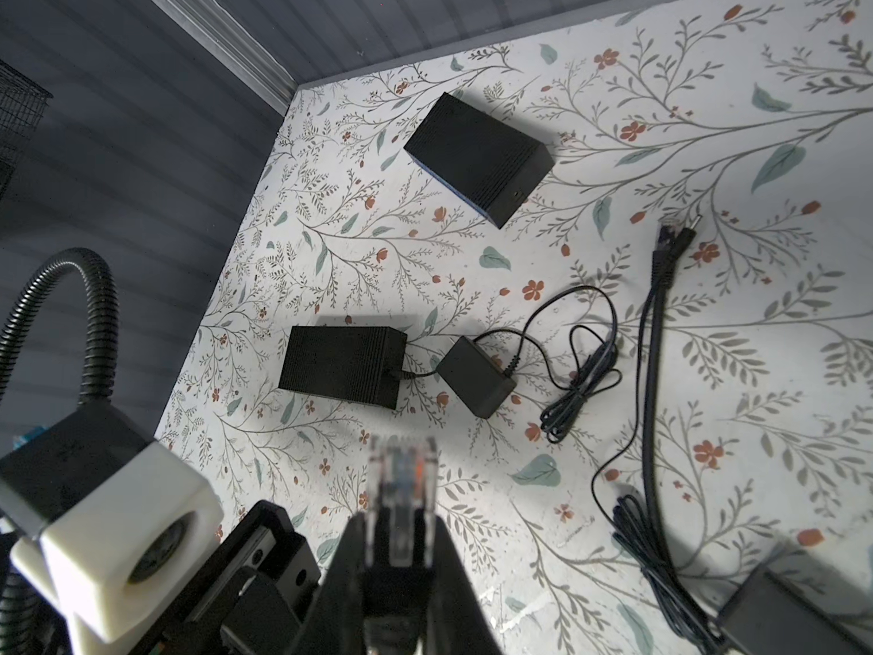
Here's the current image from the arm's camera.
Operator: quick q: the power adapter or the flat black box at (478,153), which is smaller in real life?
A) the power adapter
B) the flat black box
Robot: A)
Operator: Toward the power adapter in the image: is the flat black box at (478,153) moved up or down?
A) up
B) down
Robot: B)
